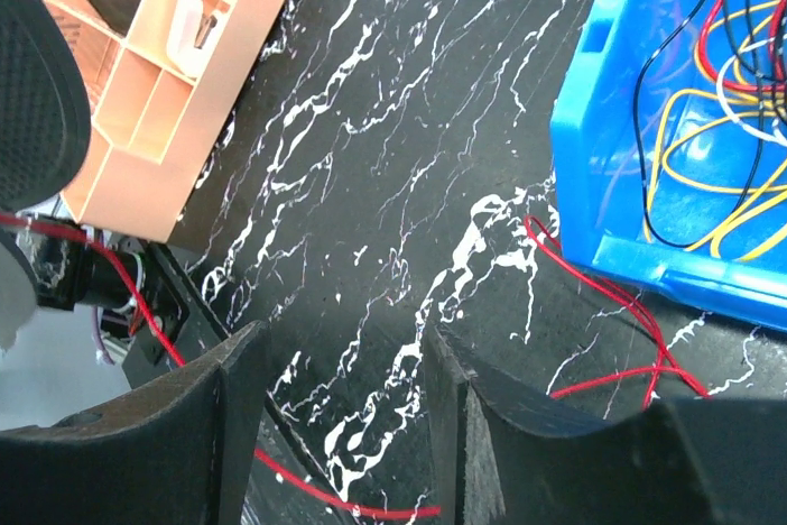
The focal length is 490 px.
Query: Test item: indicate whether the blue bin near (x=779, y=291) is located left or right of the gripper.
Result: Should be right.
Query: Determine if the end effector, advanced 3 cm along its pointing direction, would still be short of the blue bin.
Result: No
